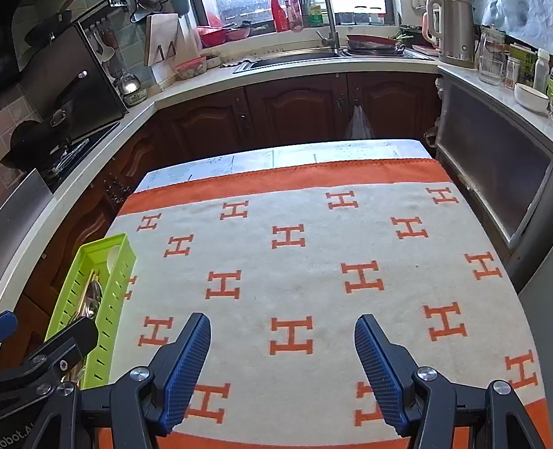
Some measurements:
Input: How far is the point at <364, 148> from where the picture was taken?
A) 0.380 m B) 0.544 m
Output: B) 0.544 m
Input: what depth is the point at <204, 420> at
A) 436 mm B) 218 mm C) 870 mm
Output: B) 218 mm
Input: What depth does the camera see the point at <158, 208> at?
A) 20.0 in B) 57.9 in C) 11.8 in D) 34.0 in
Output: A) 20.0 in
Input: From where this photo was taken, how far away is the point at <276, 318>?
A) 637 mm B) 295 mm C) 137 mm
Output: B) 295 mm
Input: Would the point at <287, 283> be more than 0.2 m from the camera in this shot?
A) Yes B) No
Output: A) Yes
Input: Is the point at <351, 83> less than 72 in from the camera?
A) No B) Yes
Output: B) Yes
